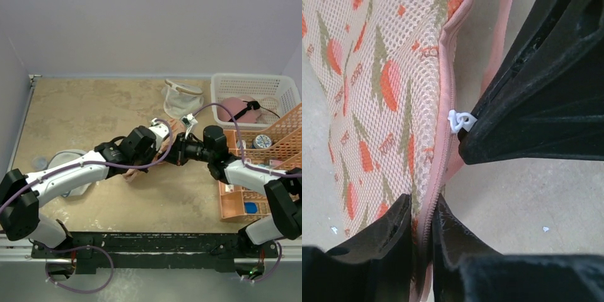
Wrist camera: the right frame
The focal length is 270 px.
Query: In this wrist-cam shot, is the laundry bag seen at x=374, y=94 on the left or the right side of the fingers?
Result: Left.
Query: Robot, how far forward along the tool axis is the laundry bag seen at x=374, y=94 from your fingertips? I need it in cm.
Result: 5.7 cm.
